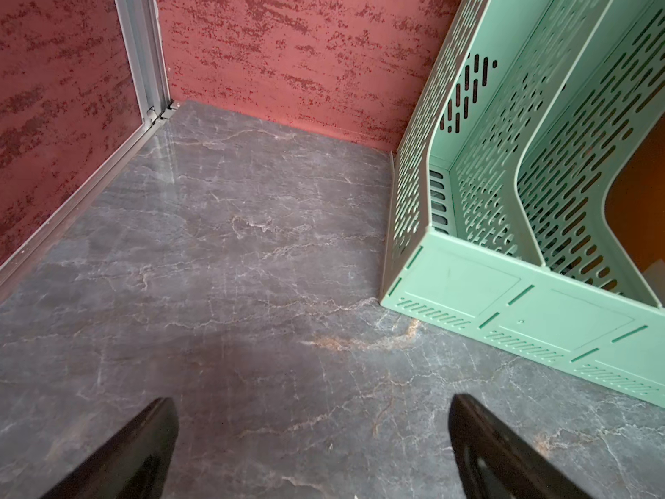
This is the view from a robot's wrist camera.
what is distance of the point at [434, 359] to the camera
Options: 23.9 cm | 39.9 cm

23.9 cm

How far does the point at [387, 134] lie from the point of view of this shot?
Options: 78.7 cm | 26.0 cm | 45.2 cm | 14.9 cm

45.2 cm

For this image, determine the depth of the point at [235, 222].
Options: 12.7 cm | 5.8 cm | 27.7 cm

27.7 cm

